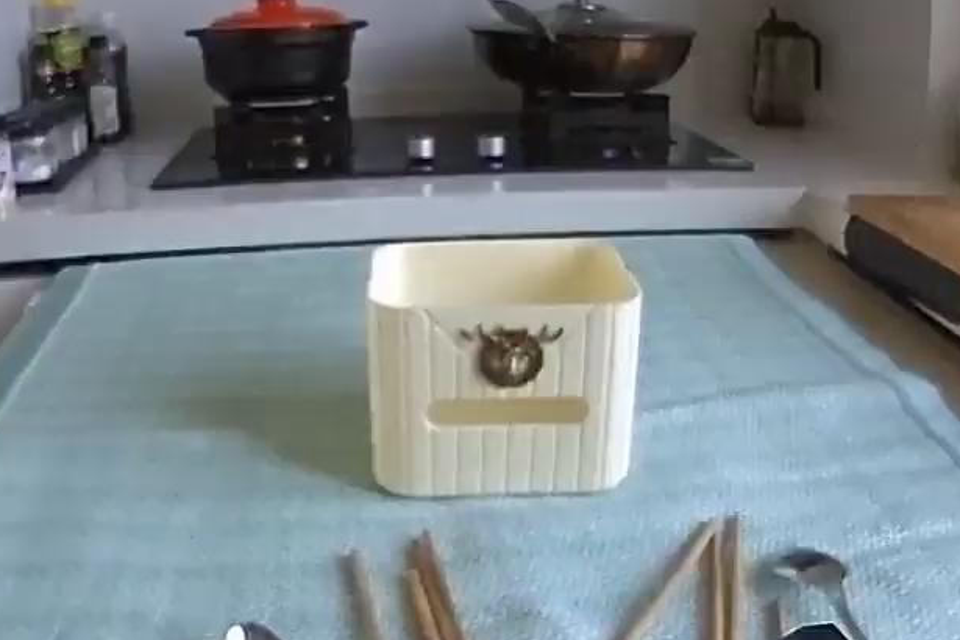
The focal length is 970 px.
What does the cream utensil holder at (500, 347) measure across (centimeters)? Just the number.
15.9

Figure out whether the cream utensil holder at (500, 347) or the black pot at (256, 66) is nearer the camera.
cream utensil holder

